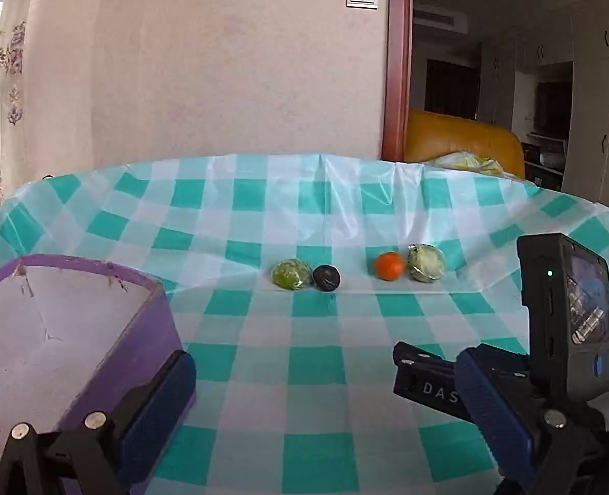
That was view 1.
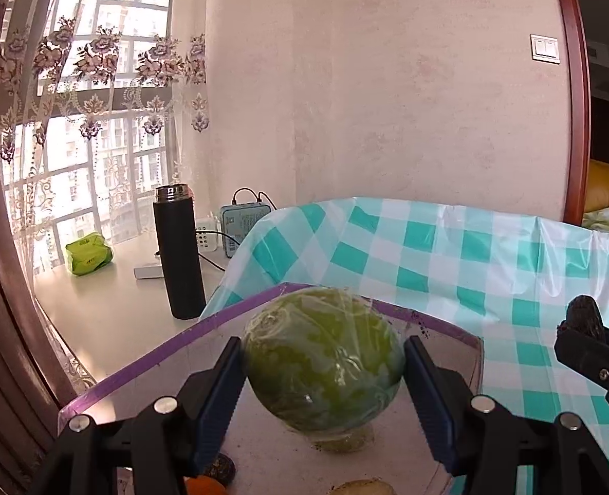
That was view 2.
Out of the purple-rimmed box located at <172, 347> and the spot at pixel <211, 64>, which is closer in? The purple-rimmed box located at <172, 347>.
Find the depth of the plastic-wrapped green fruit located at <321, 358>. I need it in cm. 9.2 cm.
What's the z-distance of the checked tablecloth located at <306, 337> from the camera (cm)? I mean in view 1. 34.8 cm.
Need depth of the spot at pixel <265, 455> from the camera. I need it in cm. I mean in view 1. 20.7 cm.
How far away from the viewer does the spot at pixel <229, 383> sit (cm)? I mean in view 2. 9.3 cm.
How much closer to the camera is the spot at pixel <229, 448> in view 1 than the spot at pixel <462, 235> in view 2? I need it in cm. 33.6 cm.
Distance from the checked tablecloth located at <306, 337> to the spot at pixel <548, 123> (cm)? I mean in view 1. 333.0 cm.
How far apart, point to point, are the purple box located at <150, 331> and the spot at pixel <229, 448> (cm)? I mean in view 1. 11.4 cm.
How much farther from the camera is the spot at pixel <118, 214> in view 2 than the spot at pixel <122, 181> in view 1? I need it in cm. 58.4 cm.
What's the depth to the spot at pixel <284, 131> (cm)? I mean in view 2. 88.3 cm.
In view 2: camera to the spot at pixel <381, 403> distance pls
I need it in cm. 9.6 cm.
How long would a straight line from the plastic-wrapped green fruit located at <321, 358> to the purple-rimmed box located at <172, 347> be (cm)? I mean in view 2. 24.0 cm.
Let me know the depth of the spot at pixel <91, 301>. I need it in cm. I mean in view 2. 55.6 cm.
